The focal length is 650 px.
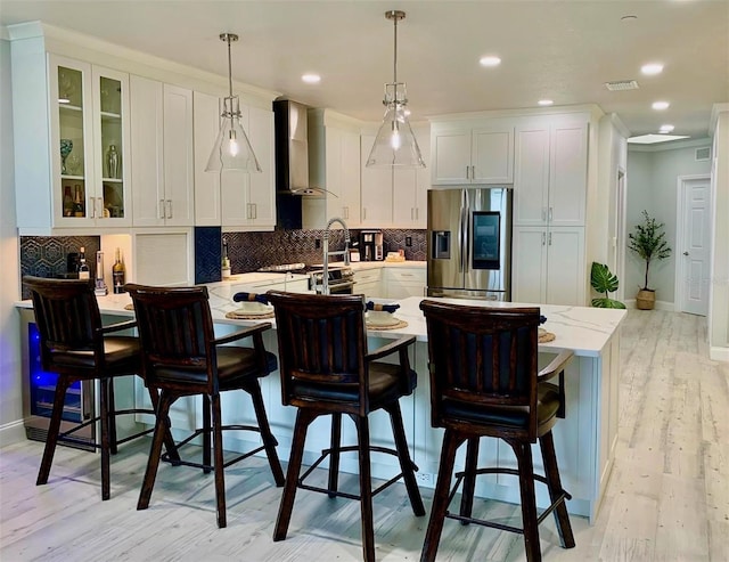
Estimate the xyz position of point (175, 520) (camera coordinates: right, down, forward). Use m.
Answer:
(-0.84, 1.07, 2.90)

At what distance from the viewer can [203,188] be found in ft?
16.2

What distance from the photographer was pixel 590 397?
9.48 feet

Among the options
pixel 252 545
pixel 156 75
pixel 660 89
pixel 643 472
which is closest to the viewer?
pixel 252 545

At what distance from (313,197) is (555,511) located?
4491 mm

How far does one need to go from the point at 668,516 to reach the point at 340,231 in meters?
5.01

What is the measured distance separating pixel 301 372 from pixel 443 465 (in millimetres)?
657

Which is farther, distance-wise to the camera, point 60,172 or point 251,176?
point 251,176

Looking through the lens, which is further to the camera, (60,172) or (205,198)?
(205,198)

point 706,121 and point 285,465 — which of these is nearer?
point 285,465

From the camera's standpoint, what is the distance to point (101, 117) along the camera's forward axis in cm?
408

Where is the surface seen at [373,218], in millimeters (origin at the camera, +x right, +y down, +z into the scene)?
(96, -704, 7305)

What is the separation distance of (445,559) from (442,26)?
108 inches

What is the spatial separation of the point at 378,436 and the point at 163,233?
2266mm

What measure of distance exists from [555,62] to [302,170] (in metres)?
2.53

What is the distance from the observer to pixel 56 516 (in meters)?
2.95

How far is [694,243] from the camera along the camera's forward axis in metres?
9.39

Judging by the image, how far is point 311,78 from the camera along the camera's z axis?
496 cm

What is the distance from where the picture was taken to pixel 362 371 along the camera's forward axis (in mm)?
2475

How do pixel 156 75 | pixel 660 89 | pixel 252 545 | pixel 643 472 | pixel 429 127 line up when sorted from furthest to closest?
pixel 429 127 → pixel 660 89 → pixel 156 75 → pixel 643 472 → pixel 252 545

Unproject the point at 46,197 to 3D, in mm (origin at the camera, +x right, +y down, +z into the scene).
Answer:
(-1854, -484, 3785)

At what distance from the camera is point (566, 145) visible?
6180 millimetres

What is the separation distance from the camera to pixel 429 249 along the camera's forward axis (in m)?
6.66
